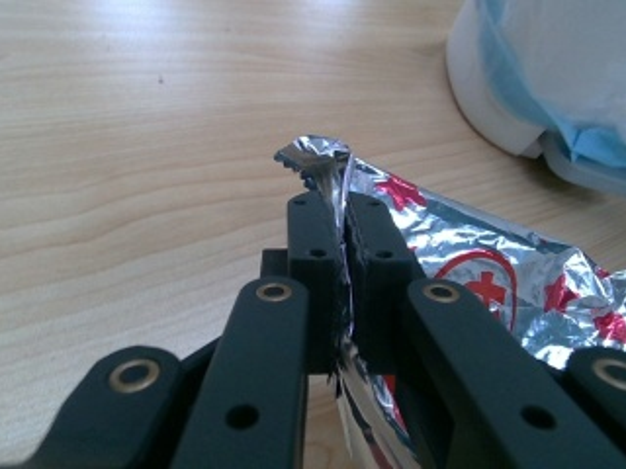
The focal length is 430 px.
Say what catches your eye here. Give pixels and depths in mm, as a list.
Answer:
- crinkled silver-and-red foil packet (488, 284): 146 mm

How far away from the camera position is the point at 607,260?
0.26 m

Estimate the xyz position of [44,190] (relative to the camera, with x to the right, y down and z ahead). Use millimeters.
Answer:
(-115, -19, 178)

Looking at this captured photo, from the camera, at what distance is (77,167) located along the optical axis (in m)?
0.19

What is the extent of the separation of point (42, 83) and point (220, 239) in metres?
0.13

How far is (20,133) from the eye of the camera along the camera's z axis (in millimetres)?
192

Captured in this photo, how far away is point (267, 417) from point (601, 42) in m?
0.25

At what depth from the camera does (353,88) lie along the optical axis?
0.960 ft

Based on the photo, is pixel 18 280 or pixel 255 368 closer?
pixel 255 368

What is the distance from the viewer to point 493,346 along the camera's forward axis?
0.06m

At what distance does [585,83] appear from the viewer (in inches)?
8.94

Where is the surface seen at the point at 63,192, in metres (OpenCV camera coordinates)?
(-0.108, -0.018, 0.180)

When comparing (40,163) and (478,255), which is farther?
(40,163)

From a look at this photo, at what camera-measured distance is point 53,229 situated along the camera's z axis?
17.0 cm

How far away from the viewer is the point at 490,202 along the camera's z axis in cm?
26.2

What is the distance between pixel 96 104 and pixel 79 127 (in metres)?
0.02

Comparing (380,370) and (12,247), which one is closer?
(380,370)

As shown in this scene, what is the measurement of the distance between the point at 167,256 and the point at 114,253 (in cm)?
2.1
